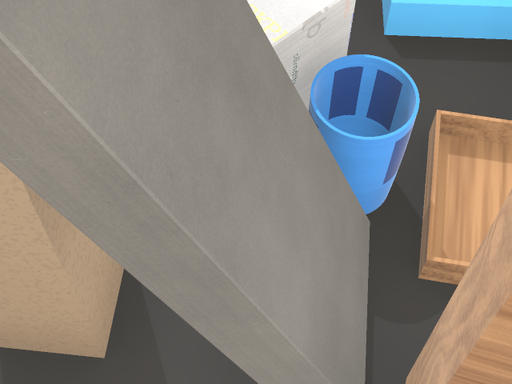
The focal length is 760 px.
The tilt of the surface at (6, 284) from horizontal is 90 degrees.
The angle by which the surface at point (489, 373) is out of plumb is 0 degrees.
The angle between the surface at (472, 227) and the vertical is 90 degrees.
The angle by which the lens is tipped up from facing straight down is 32 degrees.
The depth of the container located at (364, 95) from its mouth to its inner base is 5.3 cm.
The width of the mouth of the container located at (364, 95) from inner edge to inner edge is 3.6 cm.
